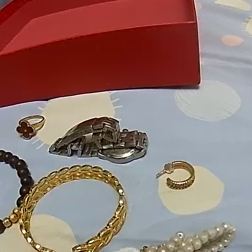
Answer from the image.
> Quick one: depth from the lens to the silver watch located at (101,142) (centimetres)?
18
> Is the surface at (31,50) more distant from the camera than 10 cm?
yep
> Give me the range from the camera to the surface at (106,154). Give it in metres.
0.17
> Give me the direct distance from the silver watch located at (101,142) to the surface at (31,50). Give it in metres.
0.09
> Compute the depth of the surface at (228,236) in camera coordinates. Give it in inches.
5
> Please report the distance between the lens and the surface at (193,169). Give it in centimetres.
16
